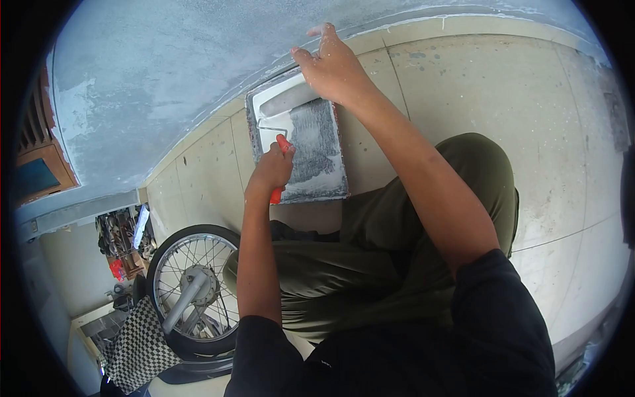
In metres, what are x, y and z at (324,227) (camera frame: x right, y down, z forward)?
(-0.005, 0.091, 0.595)

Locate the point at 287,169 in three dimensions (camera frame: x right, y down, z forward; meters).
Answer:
(-0.076, -0.054, 0.392)

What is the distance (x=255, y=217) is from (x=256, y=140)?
0.331m

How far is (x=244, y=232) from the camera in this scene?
33.6 cm

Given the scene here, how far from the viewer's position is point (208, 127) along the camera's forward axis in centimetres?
72.6

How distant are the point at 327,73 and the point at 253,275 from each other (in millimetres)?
320

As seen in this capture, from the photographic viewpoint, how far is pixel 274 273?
1.128 ft

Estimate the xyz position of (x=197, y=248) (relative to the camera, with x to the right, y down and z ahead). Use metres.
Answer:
(-0.534, 0.215, 0.697)

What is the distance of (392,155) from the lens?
216 millimetres

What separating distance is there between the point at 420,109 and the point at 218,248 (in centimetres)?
84.6

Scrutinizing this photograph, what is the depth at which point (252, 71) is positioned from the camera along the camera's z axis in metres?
0.445

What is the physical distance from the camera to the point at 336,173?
504mm

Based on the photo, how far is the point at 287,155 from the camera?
1.384 ft

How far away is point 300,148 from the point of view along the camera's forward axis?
0.546 metres

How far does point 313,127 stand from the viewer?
1.707ft

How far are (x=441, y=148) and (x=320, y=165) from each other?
31.7 centimetres
